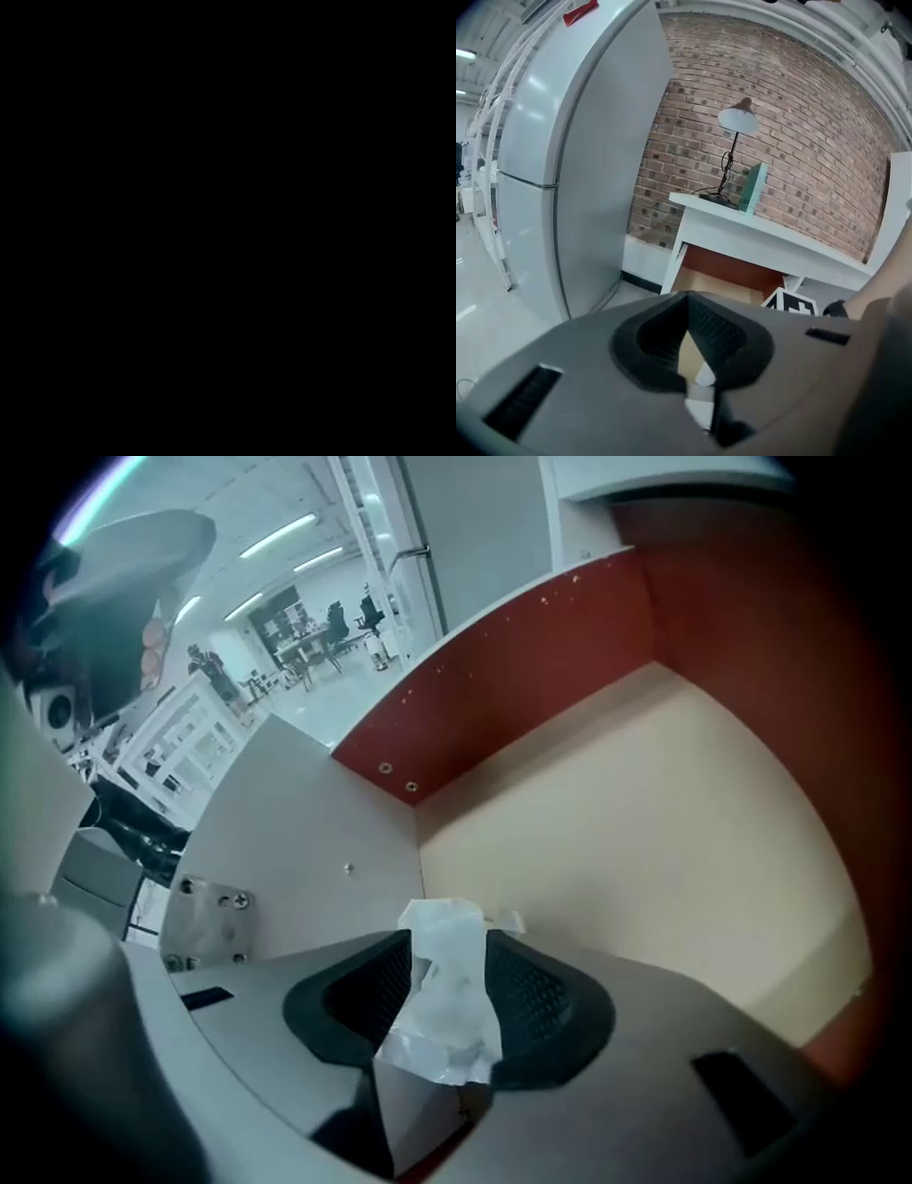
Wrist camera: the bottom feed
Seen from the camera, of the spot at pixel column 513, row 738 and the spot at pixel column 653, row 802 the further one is the spot at pixel column 513, row 738.
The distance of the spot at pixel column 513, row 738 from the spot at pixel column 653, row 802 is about 124mm.
